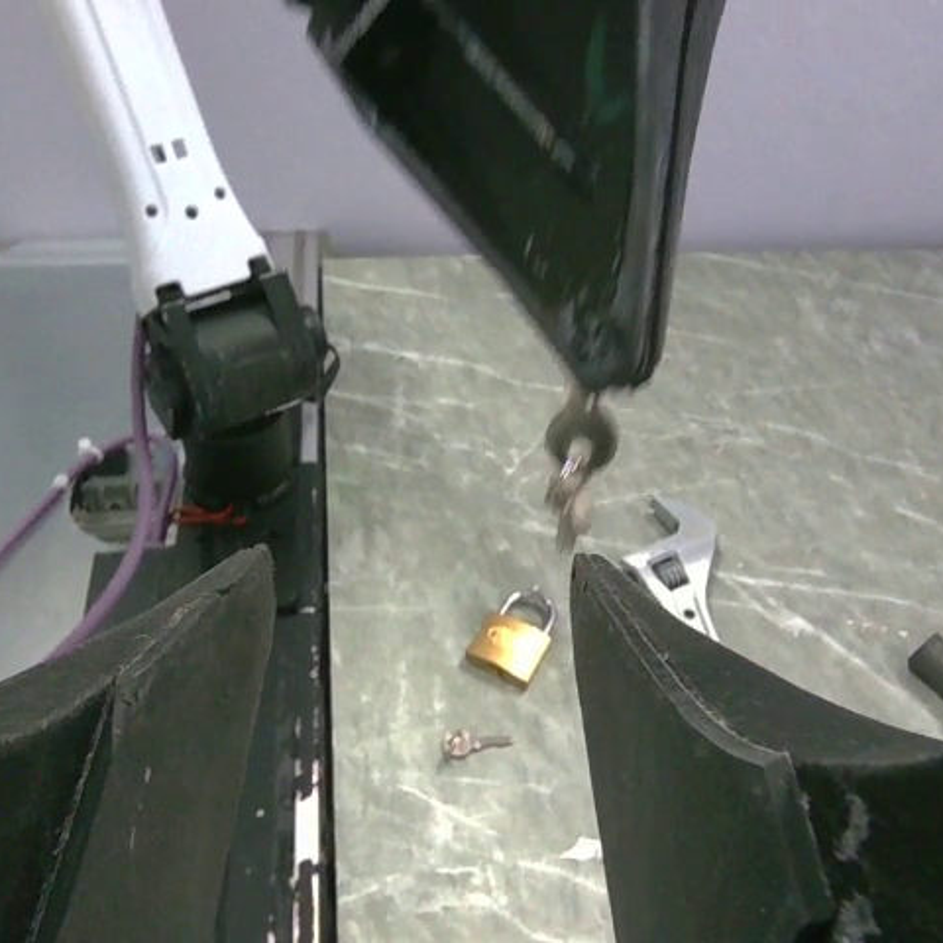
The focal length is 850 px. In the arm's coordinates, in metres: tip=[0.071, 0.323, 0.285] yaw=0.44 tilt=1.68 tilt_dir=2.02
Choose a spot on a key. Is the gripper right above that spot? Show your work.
Key: at (460, 745)
Going straight down, the gripper lands: below the image
Error right in the image ≈ 0.023 m
Error up in the image ≈ 0.113 m
Image right, in the arm's axes = (cos(yaw), sin(yaw)) = (cos(0.44), sin(0.44)) = (0.905, 0.426)
Image up, in the arm's axes = (-sin(yaw), cos(yaw)) = (-0.426, 0.905)
Move = error right · image right + error up · image up = 0.023 · (0.905, 0.426) + 0.113 · (-0.426, 0.905) = (-0.027, 0.112) m
Target = tip + move = (0.071, 0.323) + (-0.027, 0.112) = (0.044, 0.435) m
Distance to move = √((-0.027)² + 0.112²) = 0.115 m
Lined up (within 0.02 m)? 0.115 ≥ 0.02, so no
